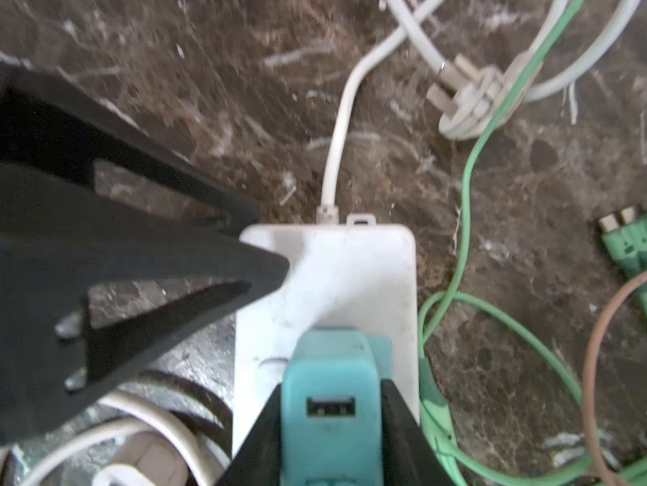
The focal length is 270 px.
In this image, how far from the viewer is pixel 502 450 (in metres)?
0.13

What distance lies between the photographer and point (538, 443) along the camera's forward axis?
0.13m

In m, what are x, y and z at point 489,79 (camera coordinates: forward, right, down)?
(0.120, 0.075, -0.069)

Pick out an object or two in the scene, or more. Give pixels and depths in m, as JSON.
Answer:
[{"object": "teal block", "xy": [332, 378], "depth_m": 0.071}]

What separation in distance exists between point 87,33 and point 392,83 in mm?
182

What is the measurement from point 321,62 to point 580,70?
127mm

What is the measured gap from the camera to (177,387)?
0.15m

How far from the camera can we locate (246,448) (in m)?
0.07

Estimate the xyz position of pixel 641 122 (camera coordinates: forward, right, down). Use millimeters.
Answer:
(140, 175, -62)

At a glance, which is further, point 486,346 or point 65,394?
point 486,346

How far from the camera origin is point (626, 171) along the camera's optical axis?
0.457 feet

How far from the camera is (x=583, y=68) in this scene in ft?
0.39

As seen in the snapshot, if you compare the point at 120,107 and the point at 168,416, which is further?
the point at 120,107

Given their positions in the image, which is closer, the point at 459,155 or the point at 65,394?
the point at 65,394

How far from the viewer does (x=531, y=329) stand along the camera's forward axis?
0.14 meters

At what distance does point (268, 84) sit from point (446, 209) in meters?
0.12

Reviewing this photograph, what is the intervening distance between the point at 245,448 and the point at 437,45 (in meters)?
0.19

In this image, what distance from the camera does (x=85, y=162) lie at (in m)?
0.09
